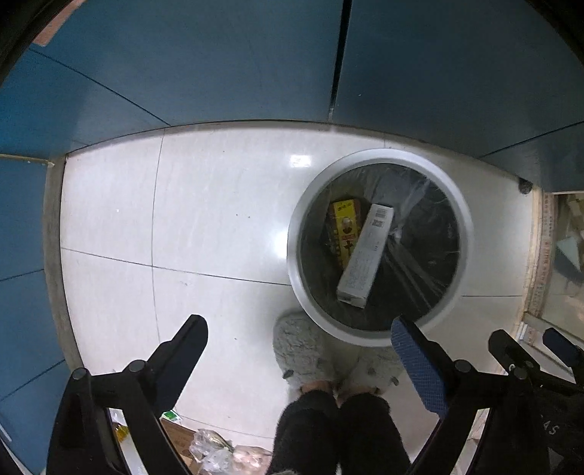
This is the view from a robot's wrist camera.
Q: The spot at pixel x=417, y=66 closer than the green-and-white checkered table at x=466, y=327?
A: I don't see a green-and-white checkered table.
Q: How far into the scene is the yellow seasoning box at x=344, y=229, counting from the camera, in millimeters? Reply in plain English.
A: It's 467 mm away.
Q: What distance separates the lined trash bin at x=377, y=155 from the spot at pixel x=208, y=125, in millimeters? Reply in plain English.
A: 474 mm or so.
